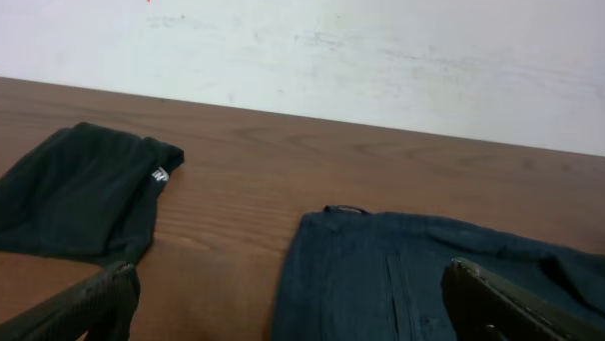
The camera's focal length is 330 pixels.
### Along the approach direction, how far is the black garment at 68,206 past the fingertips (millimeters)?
180 mm

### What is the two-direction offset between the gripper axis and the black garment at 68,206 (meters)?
0.21 m to the left / 0.10 m down

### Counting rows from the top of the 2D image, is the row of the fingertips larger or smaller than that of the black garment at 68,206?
larger

